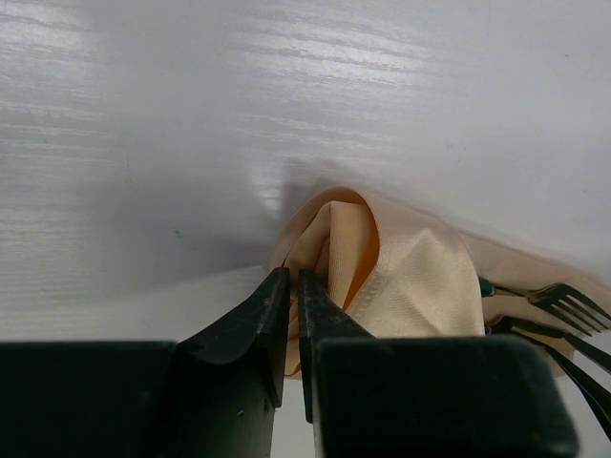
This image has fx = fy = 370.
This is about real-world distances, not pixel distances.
Kindly provide the distance between the spot at (563, 188) and the spot at (114, 280). Reply in plain English. Answer: Straight-line distance, the spot at (563, 188) to the spot at (114, 280): 227mm.
In this picture, how far from the camera is the spot at (114, 280)? Reply in plain English. Answer: The range from the camera to the spot at (114, 280) is 138mm.
The spot at (503, 151) to the spot at (151, 144), how far? Reply in plain English. Answer: The straight-line distance between the spot at (503, 151) and the spot at (151, 144) is 155mm.
What's the distance from my viewpoint to the spot at (563, 188)? Reply in plain English. Answer: The spot at (563, 188) has a depth from the camera of 204mm.
